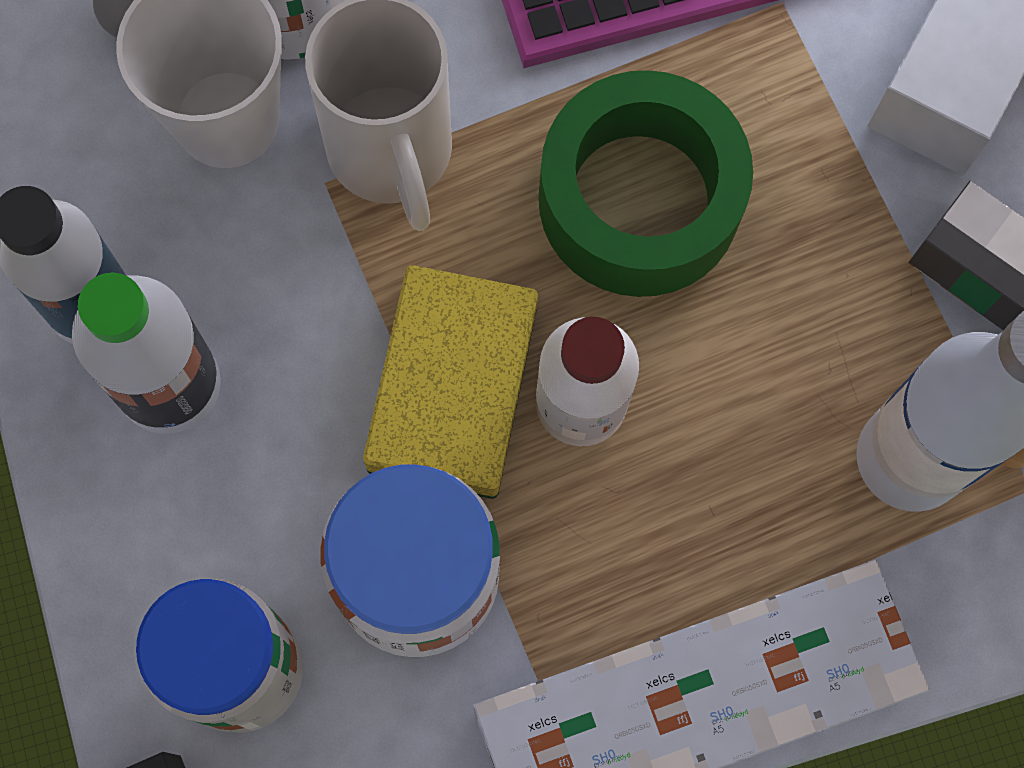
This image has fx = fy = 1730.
<question>So how far away from us is the cup at (x=206, y=73) in this picture?
A) 0.533 metres
B) 0.969 metres
C) 0.293 metres</question>
<answer>B</answer>
<question>Which one is less deep in the scene, the surface at (x=797, y=346) or the bottle at (x=145, y=352)?
A) the bottle at (x=145, y=352)
B) the surface at (x=797, y=346)</question>
<answer>A</answer>
<question>depth from camera for the surface at (x=845, y=348)
A) 0.942 metres
B) 0.532 metres</question>
<answer>A</answer>
<question>Is the gap between the camera and the surface at (x=629, y=153) smaller than 1.4 metres?
A) Yes
B) No</question>
<answer>A</answer>
